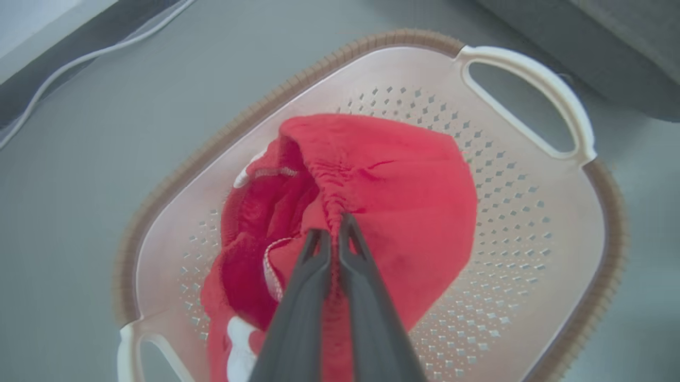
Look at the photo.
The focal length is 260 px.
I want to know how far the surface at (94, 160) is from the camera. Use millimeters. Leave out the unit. 327
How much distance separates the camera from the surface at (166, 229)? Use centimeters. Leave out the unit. 18.7
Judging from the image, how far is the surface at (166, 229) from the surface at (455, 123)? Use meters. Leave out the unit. 0.237
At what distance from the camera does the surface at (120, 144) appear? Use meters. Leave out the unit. 0.334
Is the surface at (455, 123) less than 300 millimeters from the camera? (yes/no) Yes.
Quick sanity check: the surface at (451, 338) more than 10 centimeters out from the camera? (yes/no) Yes.
